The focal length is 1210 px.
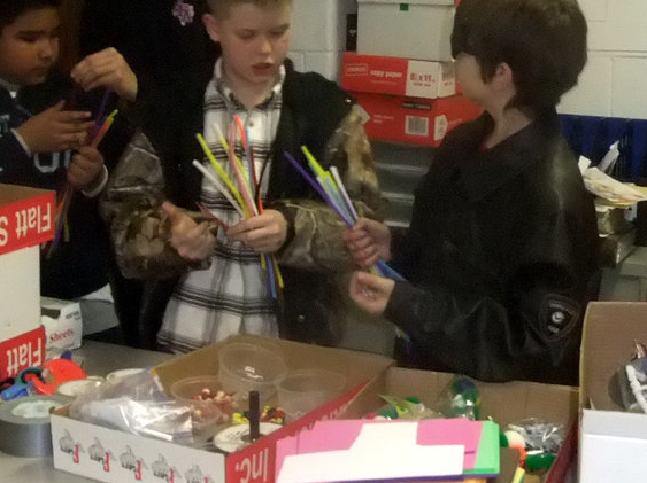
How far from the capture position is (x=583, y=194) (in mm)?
1917

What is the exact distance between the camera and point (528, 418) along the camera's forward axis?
66.0 inches

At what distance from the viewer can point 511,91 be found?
1965 mm

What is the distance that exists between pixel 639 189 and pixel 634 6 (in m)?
0.65

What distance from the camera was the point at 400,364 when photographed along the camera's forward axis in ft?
7.08

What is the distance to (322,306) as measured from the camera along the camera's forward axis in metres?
2.25

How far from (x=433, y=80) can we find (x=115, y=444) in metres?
2.01

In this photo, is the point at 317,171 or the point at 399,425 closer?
the point at 399,425

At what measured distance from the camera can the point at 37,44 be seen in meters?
2.46

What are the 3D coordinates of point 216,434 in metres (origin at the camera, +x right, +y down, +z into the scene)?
(-0.14, 0.25, 1.56)

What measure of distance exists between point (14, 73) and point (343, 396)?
3.91 feet

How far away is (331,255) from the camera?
6.85 ft

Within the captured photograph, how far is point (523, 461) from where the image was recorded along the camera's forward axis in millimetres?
1504

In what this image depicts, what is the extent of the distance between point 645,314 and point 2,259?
0.94m

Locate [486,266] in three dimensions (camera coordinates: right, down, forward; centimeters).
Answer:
(26, 4, 192)

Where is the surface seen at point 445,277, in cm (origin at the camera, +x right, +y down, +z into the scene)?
(20, 6, 197)

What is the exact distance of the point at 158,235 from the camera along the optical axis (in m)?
2.07

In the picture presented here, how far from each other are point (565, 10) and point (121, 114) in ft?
2.86

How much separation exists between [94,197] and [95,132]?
0.46 ft

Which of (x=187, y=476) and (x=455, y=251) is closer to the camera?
(x=187, y=476)

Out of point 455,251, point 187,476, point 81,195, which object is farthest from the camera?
point 81,195

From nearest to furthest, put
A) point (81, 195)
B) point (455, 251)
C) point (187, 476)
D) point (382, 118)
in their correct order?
point (187, 476) < point (455, 251) < point (81, 195) < point (382, 118)

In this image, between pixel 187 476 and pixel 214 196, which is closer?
pixel 187 476
